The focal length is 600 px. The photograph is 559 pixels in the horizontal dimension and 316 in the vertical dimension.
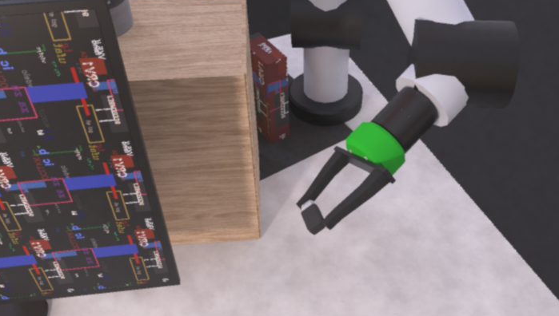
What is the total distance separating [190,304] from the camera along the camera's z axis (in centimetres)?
84.1

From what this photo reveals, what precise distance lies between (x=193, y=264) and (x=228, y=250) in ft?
0.179

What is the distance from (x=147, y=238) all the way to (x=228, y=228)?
0.247m

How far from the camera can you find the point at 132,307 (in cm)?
84.1

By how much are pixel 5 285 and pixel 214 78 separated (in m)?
0.335

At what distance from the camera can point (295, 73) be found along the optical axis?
1.223 m

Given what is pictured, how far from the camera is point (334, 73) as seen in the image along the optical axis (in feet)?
3.448

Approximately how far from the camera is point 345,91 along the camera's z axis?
1.105 meters

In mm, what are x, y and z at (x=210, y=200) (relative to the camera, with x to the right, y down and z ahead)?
(-97, 60, 850)

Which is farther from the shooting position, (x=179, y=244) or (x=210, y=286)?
(x=179, y=244)

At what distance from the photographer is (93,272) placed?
0.691 m

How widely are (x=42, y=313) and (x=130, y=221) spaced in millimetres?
293

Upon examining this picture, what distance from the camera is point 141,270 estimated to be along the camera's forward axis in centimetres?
69.7

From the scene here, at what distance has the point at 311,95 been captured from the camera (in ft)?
3.597

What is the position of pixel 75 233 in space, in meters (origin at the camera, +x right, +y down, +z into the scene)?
(-0.216, 0.080, 0.641)
